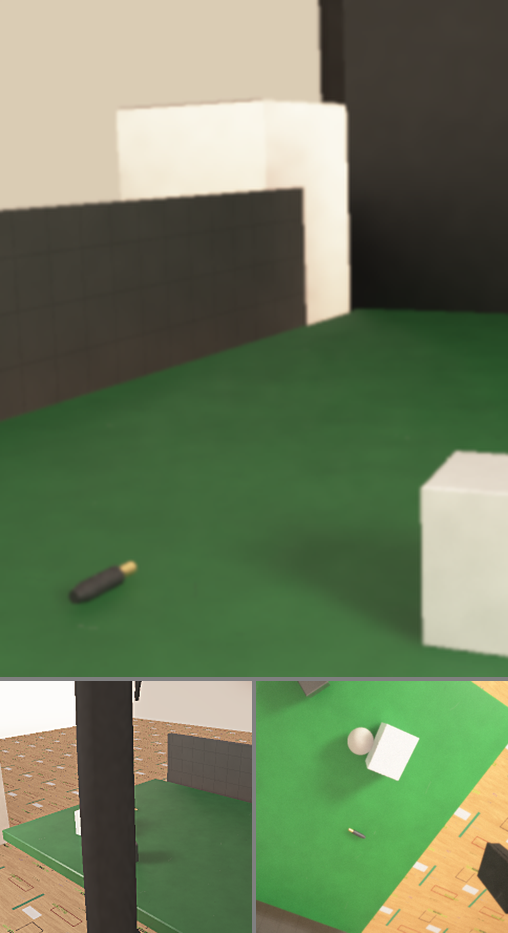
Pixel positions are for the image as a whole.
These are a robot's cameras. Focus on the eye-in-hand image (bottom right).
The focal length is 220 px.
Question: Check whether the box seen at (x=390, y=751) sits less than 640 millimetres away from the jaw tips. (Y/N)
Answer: Y

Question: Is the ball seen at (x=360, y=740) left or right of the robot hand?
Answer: right

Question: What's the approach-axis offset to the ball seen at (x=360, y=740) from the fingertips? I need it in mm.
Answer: 278

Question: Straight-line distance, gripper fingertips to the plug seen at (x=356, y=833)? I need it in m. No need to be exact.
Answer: 0.36

